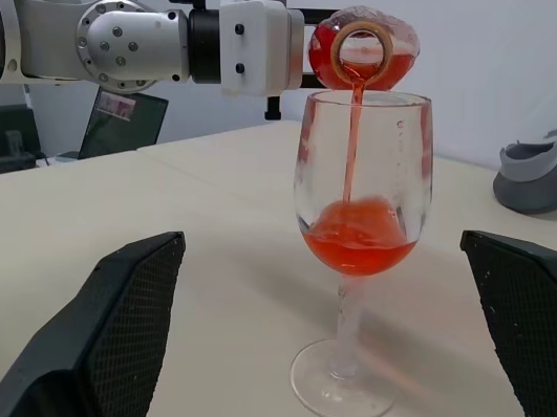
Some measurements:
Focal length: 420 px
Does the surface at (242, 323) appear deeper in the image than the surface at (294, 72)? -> yes
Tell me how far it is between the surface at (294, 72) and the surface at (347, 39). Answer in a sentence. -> A string stretched from the surface at (294, 72) to the surface at (347, 39) would measure 3.4 centimetres.
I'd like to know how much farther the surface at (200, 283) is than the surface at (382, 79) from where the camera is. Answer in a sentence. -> The distance from the camera to the surface at (200, 283) exceeds that to the surface at (382, 79) by 13.0 centimetres.
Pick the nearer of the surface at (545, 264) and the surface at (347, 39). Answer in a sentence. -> In the comparison between the surface at (545, 264) and the surface at (347, 39), the closer to the camera is the surface at (545, 264).
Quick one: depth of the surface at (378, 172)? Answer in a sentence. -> The distance from the camera to the surface at (378, 172) is 18.1 centimetres.
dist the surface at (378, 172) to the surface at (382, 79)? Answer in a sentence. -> The distance separating the surface at (378, 172) and the surface at (382, 79) is roughly 7.1 centimetres.
